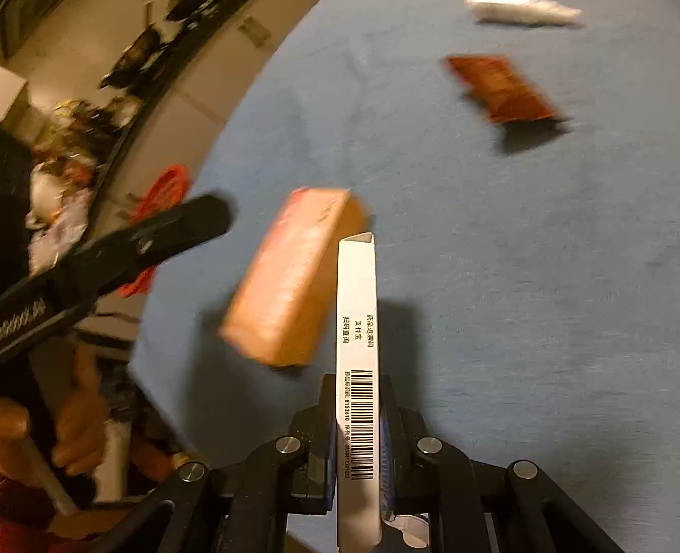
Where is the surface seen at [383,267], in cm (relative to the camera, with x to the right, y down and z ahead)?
(2.4, -0.5, 17.0)

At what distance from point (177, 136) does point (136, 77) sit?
427mm

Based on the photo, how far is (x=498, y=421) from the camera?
0.370 ft

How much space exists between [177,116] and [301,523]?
1.047m

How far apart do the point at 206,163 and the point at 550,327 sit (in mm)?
379

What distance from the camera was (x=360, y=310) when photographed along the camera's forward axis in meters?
0.110

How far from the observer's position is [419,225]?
16.6 centimetres

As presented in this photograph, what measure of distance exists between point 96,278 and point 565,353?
7.07 inches

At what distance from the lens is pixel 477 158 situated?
0.522ft

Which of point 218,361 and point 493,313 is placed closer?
point 493,313

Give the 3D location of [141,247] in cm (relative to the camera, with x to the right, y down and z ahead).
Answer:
(-7.0, -1.2, 9.4)

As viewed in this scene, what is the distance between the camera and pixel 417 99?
0.653 feet

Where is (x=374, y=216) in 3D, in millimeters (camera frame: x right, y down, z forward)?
(20, -36, 184)

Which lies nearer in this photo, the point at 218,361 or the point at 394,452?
the point at 394,452

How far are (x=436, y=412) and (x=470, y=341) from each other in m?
0.036

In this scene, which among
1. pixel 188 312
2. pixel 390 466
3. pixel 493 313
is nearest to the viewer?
pixel 390 466

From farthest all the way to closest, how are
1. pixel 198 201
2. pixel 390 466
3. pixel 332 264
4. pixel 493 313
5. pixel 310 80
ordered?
pixel 310 80, pixel 332 264, pixel 493 313, pixel 198 201, pixel 390 466

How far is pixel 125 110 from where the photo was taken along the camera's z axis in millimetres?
701

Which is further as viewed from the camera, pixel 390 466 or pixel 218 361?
pixel 218 361

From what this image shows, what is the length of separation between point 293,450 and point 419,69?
0.871ft

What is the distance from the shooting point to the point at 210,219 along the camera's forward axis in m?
0.114

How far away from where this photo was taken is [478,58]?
146 mm

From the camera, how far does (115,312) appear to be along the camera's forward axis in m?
0.780
